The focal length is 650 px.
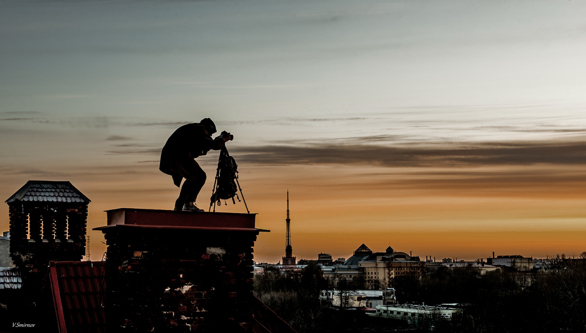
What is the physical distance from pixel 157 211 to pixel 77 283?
199cm

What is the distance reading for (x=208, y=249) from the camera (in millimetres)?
8930

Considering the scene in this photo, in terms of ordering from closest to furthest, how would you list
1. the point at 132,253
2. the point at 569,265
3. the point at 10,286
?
1. the point at 132,253
2. the point at 10,286
3. the point at 569,265

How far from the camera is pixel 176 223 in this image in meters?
8.80

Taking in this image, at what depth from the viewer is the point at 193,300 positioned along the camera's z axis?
8.73 metres

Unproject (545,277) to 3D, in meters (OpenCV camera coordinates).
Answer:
(28.75, 12.60, 73.88)

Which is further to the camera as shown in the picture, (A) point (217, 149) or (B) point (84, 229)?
(B) point (84, 229)

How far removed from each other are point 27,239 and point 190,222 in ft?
39.7

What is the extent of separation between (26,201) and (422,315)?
63.6 m

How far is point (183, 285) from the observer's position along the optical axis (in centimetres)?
870

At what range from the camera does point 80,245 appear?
1962 cm

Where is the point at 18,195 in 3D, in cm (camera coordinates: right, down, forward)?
(-821, 88, 1936)

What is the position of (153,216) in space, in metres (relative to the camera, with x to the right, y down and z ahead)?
(-1.85, 0.67, 8.63)

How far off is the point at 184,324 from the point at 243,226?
5.07 feet

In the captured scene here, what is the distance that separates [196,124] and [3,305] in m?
11.8

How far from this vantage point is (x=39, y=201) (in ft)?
63.9

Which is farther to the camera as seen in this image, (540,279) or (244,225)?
(540,279)

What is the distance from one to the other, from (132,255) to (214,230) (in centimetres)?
114

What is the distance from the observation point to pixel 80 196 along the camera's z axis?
781 inches

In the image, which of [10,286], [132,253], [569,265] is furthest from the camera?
[569,265]

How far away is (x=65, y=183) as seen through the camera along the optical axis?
20.1 m

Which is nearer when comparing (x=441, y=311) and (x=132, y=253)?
(x=132, y=253)

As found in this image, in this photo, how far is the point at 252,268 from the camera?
9172mm
